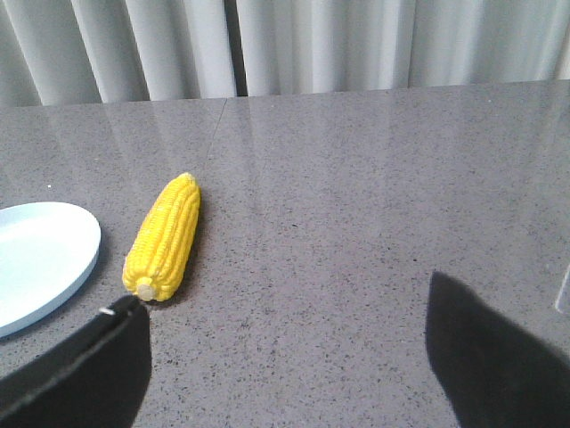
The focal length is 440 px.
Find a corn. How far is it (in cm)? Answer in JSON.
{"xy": [157, 258], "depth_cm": 36.9}
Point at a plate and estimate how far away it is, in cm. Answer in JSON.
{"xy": [50, 240], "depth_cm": 46.4}
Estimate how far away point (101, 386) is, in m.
0.089
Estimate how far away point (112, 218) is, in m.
0.496
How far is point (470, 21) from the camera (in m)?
0.688
